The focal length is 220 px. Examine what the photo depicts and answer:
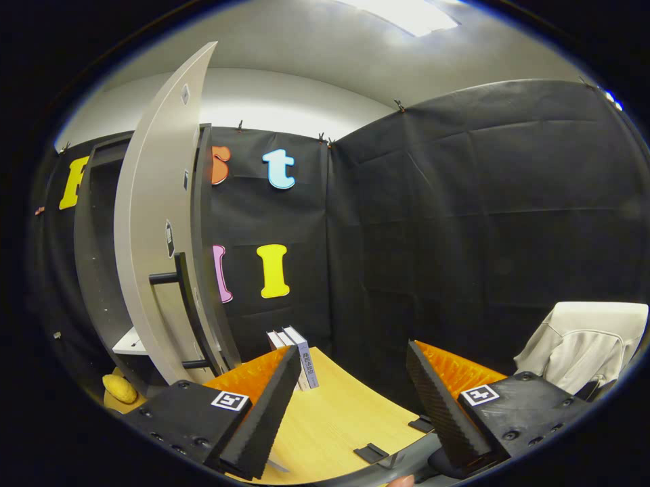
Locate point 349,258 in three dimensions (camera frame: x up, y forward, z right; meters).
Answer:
(-0.088, 1.094, 0.124)

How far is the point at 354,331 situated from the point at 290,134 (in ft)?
4.33

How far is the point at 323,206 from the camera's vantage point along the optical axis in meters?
1.22

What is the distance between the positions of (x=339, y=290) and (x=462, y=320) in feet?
2.24

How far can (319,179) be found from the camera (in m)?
1.22

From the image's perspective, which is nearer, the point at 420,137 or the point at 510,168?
the point at 510,168

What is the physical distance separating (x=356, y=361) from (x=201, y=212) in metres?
1.14

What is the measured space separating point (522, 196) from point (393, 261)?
22.88 inches

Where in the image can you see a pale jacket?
(585,345)

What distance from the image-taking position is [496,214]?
1.688 ft

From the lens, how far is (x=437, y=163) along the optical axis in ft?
2.21

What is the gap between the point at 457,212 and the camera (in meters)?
0.63

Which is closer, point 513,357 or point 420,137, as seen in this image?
point 513,357

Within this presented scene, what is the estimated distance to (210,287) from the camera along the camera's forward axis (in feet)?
1.51

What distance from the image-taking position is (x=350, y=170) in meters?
1.08

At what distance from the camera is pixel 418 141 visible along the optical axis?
0.73m

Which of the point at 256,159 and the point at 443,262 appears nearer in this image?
the point at 443,262

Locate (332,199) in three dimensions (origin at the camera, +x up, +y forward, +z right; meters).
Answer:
(0.276, 1.191, 0.040)
